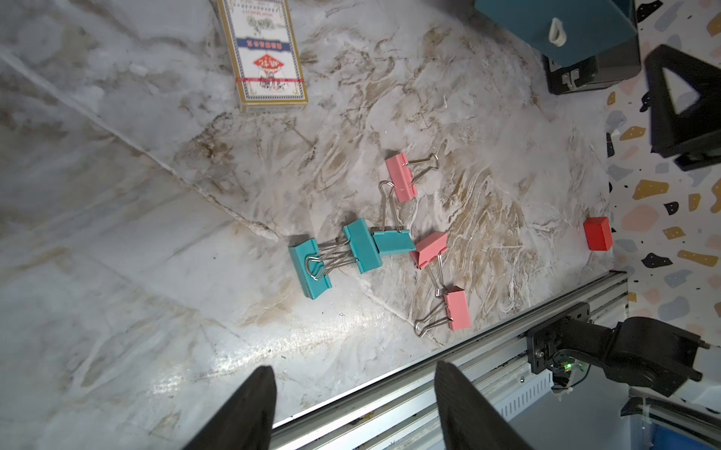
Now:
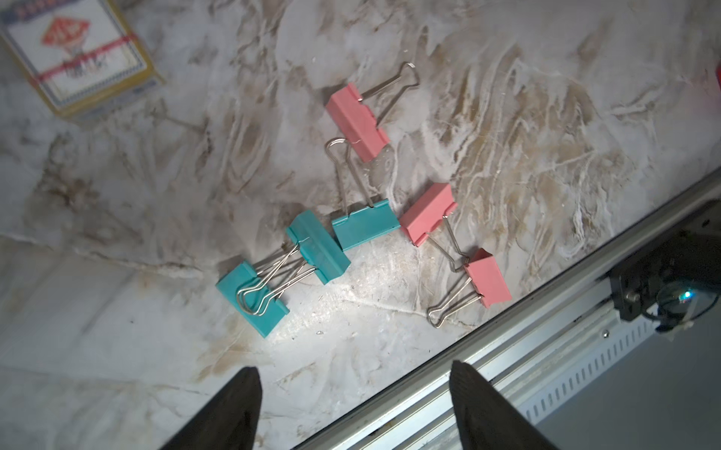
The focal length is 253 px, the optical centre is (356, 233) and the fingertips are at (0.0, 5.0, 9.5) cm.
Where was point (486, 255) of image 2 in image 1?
[459, 290]
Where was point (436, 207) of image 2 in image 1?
[435, 246]
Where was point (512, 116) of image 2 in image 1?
[482, 207]
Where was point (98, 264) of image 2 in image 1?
[210, 205]
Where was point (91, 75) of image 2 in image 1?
[273, 90]
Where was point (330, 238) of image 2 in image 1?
[372, 242]
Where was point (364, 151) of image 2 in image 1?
[403, 195]
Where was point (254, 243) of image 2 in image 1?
[318, 230]
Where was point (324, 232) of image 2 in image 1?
[369, 236]
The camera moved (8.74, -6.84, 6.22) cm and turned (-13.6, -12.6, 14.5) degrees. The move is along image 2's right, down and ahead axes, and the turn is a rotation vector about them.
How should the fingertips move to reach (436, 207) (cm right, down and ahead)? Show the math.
In image 1: (435, 246)
Lens distortion: small
Without the rotation = (435, 246) rotated by (13.6, 12.6, -14.5) degrees = (497, 153)
Shift in x = 497 - 436 = 61 px
Pixels from centre = 497 - 356 = 141 px
Depth = (focal length × move right - pixels from centre × move ahead) / shift = (253 × 8.74 - 141 × 6.22) / 61 = (2211.22 - 877.02) / 61 = 1334.2 / 61 = 21.9 cm
Right of the camera = (x - centre x) × depth / focal length = (436 - 356) × 21.9 / 253 = 6.9 cm
Down from the camera = (y - centre y) × depth / focal length = (207 - 233) × 21.9 / 253 = -2.3 cm
From the fingertips = (right, down, depth) - fingertips = (6.9, -2.3, 21.9) - (0.0, 5.0, 9.5) = (6.9, -7.3, 12.4) cm
Is that point where the fingertips would close? no
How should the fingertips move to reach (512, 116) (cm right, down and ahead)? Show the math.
In image 1: (482, 207)
Lens distortion: small
Without the rotation = (482, 207) rotated by (13.6, 12.6, -14.5) degrees = (553, 87)
Shift in x = 553 - 512 = 41 px
Pixels from centre = 553 - 356 = 197 px
Depth = (focal length × move right - pixels from centre × move ahead) / shift = (253 × 8.74 - 197 × 6.22) / 41 = (2211.22 - 1225.34) / 41 = 985.88 / 41 = 24.0 cm
Right of the camera ≈ 14.9 cm
Down from the camera ≈ -10.5 cm
From the fingertips = (right, down, depth) - fingertips = (14.9, -10.5, 24.0) - (0.0, 5.0, 9.5) = (14.9, -15.5, 14.5) cm
Is that point where the fingertips would close? no
